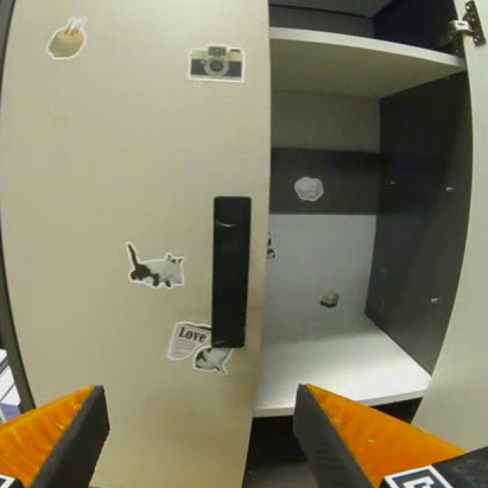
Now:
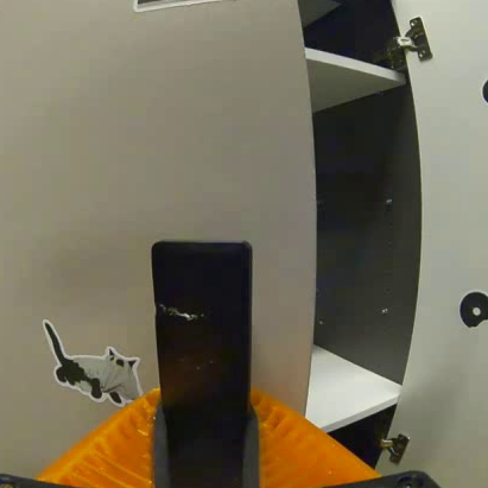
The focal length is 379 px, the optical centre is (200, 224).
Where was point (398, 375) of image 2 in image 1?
[430, 368]
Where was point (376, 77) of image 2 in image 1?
[436, 63]
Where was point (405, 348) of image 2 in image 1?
[440, 342]
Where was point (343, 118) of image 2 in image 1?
[413, 103]
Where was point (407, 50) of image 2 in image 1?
[465, 34]
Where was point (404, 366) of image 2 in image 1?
[435, 360]
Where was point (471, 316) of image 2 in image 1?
out of view
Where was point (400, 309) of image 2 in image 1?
[445, 301]
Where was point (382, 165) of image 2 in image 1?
[445, 153]
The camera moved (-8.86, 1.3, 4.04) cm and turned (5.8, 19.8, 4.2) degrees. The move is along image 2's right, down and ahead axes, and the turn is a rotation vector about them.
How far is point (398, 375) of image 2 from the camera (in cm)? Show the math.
In image 1: (430, 368)
Lens distortion: too large to triangulate
Depth by eye ≈ 41.5 cm
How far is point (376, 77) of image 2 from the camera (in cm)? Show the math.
In image 1: (436, 63)
Lens distortion: too large to triangulate
Depth by eye ≈ 38.0 cm
